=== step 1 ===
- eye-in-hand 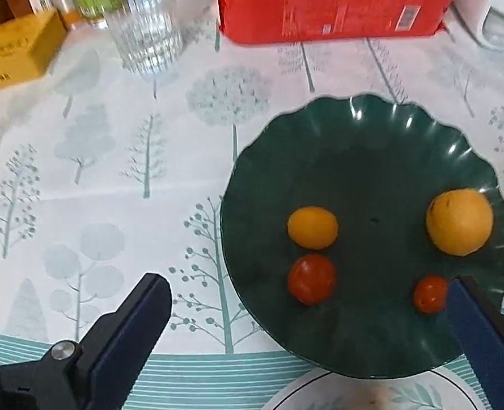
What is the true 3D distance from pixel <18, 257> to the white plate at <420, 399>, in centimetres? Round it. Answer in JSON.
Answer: {"answer_cm": 37}
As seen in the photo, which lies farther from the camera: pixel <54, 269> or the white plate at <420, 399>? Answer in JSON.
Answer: {"answer": "pixel <54, 269>"}
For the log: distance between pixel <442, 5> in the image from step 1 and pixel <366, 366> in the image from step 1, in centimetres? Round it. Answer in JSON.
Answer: {"answer_cm": 39}
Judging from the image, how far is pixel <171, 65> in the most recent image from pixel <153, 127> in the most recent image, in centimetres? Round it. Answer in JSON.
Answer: {"answer_cm": 9}
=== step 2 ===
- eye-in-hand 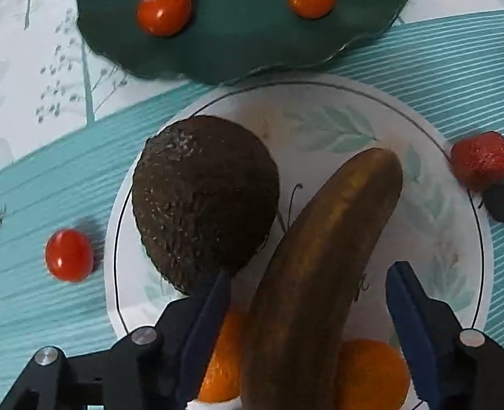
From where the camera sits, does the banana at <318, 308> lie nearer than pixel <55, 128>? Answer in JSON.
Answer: {"answer": true}
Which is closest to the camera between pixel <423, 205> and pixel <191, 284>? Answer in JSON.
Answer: {"answer": "pixel <191, 284>"}
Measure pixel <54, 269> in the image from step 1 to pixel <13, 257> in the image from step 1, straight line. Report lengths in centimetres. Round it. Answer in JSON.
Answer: {"answer_cm": 6}
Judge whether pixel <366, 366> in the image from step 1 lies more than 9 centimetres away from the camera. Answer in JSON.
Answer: {"answer": true}
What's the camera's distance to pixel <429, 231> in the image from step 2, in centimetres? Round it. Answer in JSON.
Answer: {"answer_cm": 16}
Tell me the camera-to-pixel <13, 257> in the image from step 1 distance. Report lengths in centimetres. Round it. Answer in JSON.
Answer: {"answer_cm": 28}
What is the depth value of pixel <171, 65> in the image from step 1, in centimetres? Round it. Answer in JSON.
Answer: {"answer_cm": 37}
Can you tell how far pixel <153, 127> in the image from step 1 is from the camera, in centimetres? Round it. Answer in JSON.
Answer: {"answer_cm": 33}
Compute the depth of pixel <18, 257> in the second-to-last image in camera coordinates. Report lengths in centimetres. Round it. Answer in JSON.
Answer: {"answer_cm": 28}
